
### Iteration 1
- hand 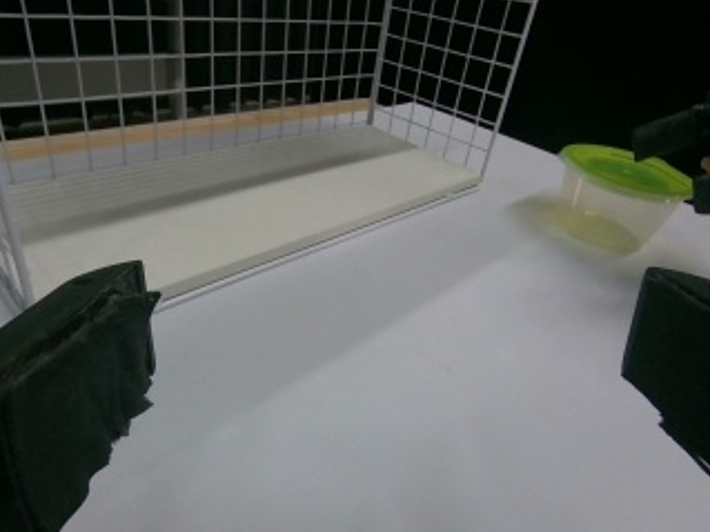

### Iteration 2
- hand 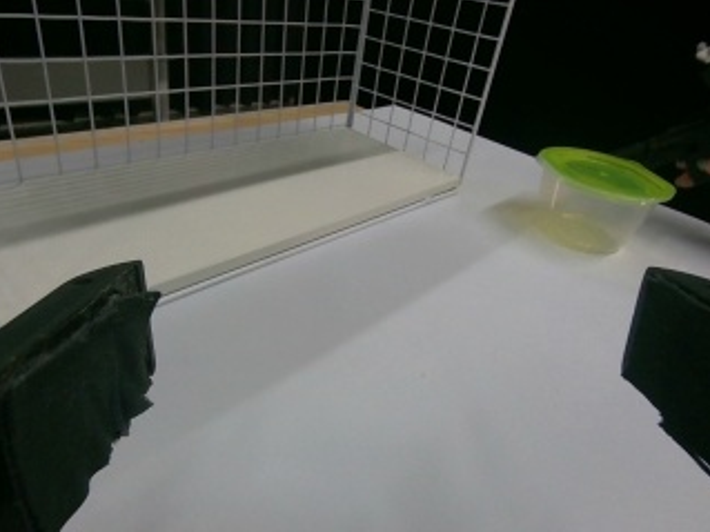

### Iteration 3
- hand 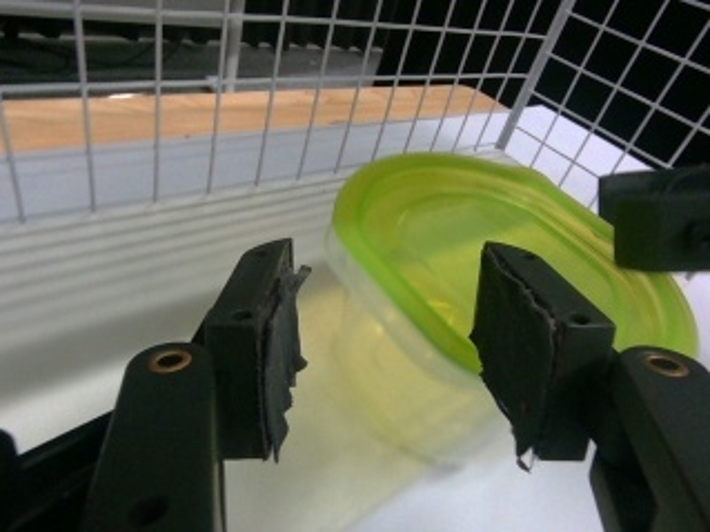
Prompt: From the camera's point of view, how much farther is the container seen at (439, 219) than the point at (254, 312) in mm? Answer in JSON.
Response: {"result_mm": 90}

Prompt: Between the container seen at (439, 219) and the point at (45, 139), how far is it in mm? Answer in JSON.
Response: {"result_mm": 243}

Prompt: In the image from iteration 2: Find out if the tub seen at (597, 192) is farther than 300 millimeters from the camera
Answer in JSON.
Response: {"result": true}

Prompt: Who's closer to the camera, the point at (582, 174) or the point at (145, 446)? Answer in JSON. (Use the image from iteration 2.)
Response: {"result": "point at (145, 446)"}

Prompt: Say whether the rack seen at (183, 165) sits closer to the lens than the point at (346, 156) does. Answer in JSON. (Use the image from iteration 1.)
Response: {"result": true}

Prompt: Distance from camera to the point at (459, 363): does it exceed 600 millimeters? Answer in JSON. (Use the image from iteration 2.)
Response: {"result": false}

